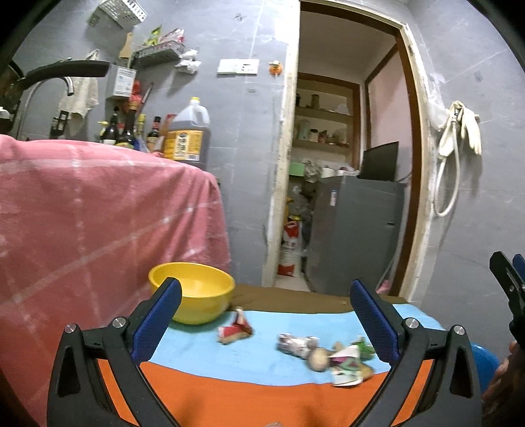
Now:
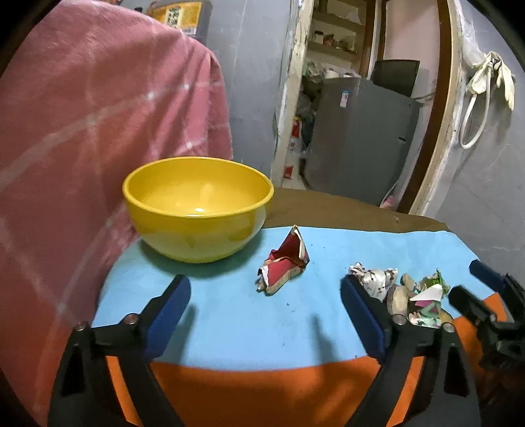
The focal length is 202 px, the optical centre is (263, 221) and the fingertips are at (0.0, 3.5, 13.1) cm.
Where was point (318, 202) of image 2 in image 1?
[277, 295]
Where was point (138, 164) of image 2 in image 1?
[157, 263]
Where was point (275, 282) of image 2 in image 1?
[226, 336]
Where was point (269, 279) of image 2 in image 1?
[223, 334]
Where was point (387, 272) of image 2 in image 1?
[306, 337]
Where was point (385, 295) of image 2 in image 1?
[307, 353]
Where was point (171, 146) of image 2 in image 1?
[179, 252]
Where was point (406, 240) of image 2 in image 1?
[345, 318]
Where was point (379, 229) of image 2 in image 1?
[321, 312]
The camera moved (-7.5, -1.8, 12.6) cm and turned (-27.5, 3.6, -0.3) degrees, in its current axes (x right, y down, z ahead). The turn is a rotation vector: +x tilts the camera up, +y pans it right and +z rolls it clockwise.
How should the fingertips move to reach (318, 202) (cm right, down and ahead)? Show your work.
Match in image 1: (277, 295)
Lens distortion: small
Without the rotation = (277, 295) rotated by (27.5, -3.6, 0.3) degrees = (264, 195)
Disparity in x = 264 - 318 = -54 px
Pixels from centre = 264 - 263 = 1 px
Depth = (focal length * move right - pixels from centre * move ahead) / disparity = (202 * (-7.5) - 1 * 12.6) / (-54) = (-1515 - 12.6) / (-54) = -1527.6 / (-54) = 28.3 cm
Right of the camera ≈ 8.0 cm
Down from the camera ≈ -2.7 cm
From the fingertips = (right, down, depth) - fingertips = (8.0, -2.7, 28.3) - (0.0, 3.5, 13.1) = (8.0, -6.2, 15.2) cm
Between the fingers? no
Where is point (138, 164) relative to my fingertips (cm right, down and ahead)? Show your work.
Match in image 1: (157, 263)
Lens distortion: too large to triangulate
Depth ≈ 19.0 cm
Right of the camera ≈ -14.2 cm
Down from the camera ≈ -6.4 cm
From the fingertips = (right, down, depth) - fingertips = (-14.2, -6.4, 19.0) - (0.0, 3.5, 13.1) = (-14.2, -9.9, 5.9) cm
Between the fingers? no
